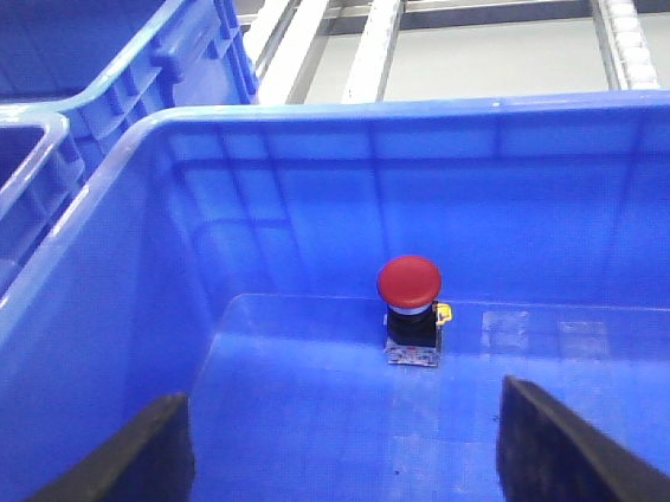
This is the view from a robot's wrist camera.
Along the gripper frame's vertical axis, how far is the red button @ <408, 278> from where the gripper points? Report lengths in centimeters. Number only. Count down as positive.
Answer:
4.7
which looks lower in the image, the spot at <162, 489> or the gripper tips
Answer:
the spot at <162, 489>
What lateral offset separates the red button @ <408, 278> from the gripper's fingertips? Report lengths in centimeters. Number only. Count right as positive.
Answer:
4.1
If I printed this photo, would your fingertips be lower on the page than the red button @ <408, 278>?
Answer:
yes
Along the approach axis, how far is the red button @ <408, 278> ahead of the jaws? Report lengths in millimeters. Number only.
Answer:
205
